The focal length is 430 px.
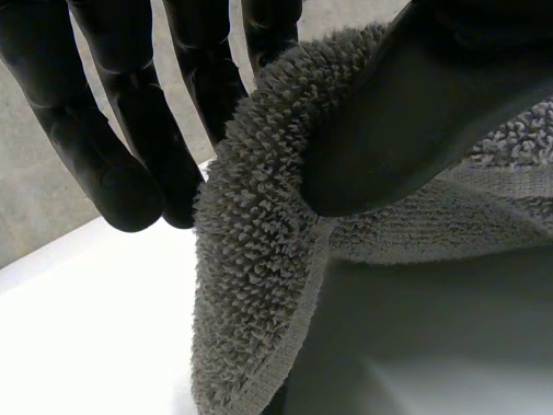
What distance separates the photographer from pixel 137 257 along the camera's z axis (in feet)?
1.628

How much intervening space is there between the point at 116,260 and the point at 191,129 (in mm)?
303

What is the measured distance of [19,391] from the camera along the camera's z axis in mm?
344

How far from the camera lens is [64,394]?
1.036ft

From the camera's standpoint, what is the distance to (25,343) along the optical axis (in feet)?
1.367

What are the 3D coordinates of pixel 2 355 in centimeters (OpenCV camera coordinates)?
(-27.9, 15.1, 41.3)

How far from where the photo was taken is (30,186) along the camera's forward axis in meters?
0.678

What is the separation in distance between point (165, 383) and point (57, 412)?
0.093 m

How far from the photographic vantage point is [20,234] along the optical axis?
0.690m

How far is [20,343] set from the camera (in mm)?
422

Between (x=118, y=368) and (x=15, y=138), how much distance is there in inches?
19.62

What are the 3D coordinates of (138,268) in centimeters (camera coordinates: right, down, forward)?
(-15.4, 6.9, 46.9)

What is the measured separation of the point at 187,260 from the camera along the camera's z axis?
43.8cm

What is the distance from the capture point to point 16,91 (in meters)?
0.639

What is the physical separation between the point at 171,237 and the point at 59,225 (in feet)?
1.020

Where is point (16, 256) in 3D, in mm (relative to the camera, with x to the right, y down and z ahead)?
(-437, 83, 695)

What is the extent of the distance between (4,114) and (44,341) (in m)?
0.407
